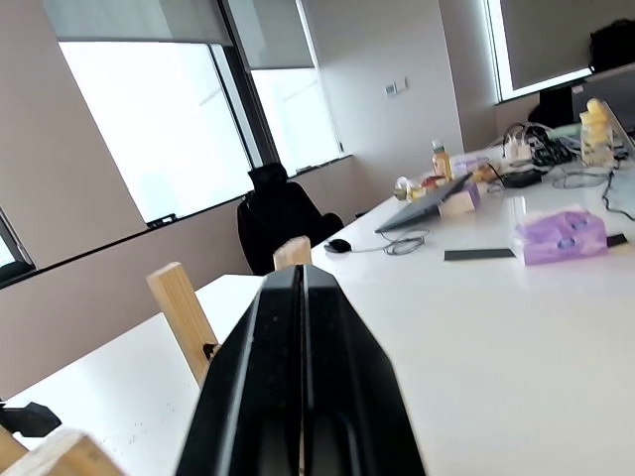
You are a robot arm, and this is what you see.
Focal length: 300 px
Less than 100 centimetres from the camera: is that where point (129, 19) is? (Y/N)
N
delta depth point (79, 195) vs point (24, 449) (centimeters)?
113.9 centimetres
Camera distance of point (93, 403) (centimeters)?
55.5 centimetres
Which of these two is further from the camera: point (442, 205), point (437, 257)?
point (442, 205)
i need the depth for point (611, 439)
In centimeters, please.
24.6 centimetres
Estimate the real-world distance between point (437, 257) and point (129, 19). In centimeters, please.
194.1 centimetres
